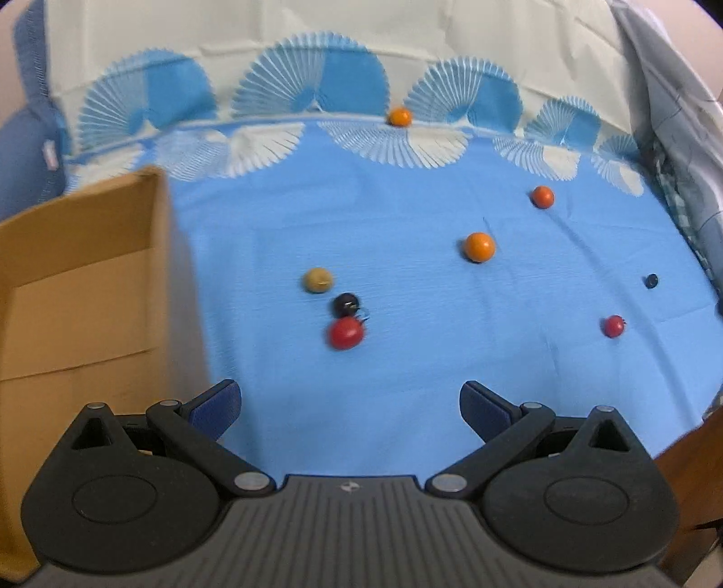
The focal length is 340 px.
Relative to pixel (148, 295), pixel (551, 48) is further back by 15 centimeters.
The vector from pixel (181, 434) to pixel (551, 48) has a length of 80 centimeters.
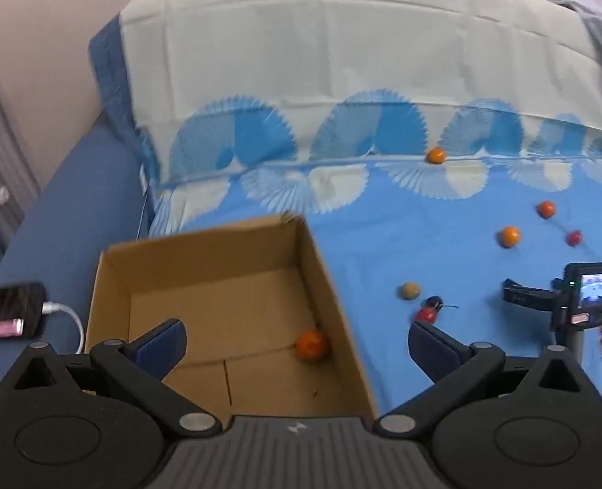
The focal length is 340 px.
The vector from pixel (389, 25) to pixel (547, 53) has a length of 45 centimeters.
